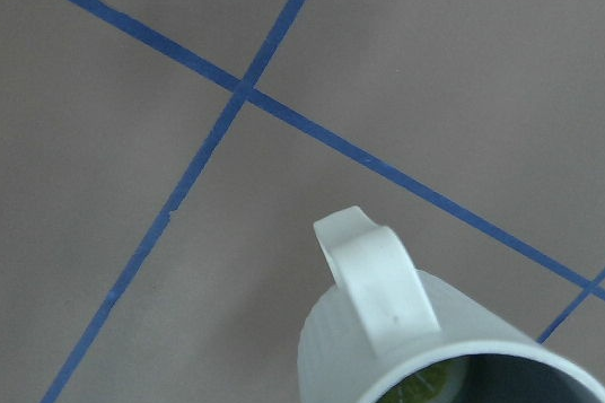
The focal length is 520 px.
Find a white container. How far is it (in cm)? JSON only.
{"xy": [389, 320], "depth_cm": 15.1}
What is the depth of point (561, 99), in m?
0.40
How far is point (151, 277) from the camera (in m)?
0.39
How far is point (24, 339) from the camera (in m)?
0.39
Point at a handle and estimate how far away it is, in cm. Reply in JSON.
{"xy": [370, 263], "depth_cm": 15.6}
